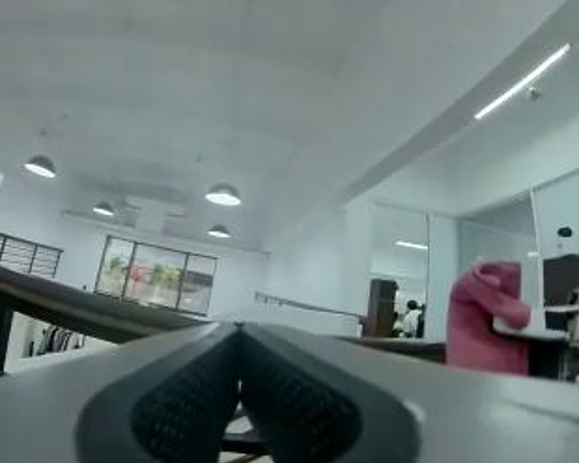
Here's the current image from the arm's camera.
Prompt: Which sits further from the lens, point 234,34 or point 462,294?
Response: Of point 462,294 and point 234,34, the more remote from the camera is point 234,34.

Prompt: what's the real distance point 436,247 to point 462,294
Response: A string stretched from point 436,247 to point 462,294 would measure 11.8 ft.

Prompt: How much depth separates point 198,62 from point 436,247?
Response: Seen from the camera, point 436,247 lies further off than point 198,62 by about 2.1 ft.

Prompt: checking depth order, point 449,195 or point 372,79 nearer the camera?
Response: Comparing point 449,195 with point 372,79, the nearer to the camera is point 372,79.

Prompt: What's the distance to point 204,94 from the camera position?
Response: As far as I can tell, point 204,94 is 11.0 ft from the camera.

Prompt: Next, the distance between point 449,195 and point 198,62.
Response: Straight-line distance, point 449,195 to point 198,62: 11.9 ft.

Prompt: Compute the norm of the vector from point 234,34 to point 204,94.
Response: Measured in 3D, the distance from point 234,34 to point 204,94 is 3.5 ft.

